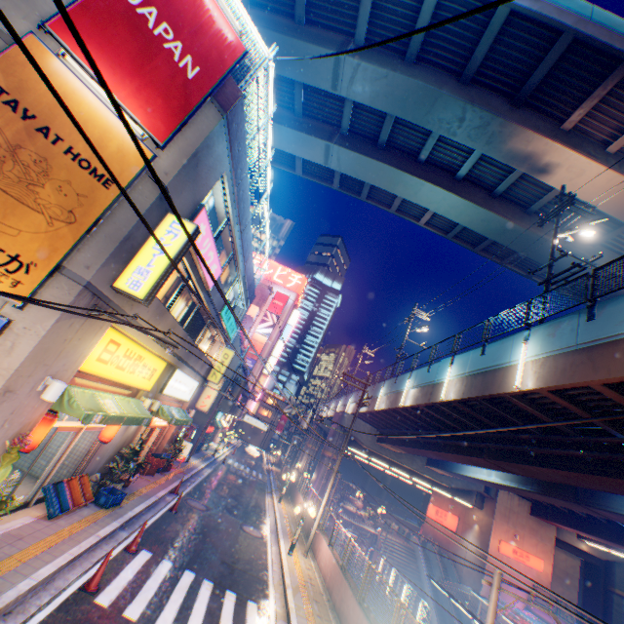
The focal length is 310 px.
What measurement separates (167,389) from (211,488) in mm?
9552

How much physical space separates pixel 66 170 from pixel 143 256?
2321 millimetres

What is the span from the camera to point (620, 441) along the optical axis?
10.1 metres

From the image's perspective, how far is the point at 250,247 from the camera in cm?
1694

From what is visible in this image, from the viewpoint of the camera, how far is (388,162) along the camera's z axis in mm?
21531

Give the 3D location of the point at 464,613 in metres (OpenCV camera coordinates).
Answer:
(13.77, 27.23, 28.16)

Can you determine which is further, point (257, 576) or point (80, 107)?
point (257, 576)

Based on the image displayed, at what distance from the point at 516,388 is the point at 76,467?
15924 millimetres

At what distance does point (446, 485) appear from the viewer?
3192 centimetres

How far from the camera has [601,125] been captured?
16.1 metres

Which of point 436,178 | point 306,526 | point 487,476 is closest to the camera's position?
point 306,526

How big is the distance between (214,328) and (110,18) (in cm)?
1419

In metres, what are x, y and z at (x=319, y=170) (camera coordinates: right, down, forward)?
(0.62, -12.02, 26.44)

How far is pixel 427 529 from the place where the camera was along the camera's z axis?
1538 inches

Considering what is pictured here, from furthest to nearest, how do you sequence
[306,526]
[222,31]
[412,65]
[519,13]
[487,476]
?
1. [487,476]
2. [306,526]
3. [412,65]
4. [519,13]
5. [222,31]

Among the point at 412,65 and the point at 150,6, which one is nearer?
the point at 150,6

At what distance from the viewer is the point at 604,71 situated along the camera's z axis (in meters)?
14.5

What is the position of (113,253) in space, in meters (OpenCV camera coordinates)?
(-4.56, -1.36, 7.17)

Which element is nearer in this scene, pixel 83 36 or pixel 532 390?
pixel 83 36

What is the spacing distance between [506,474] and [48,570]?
24600 millimetres

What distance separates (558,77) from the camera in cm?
1532

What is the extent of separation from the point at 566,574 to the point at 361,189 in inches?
1741

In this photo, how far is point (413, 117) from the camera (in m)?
18.0
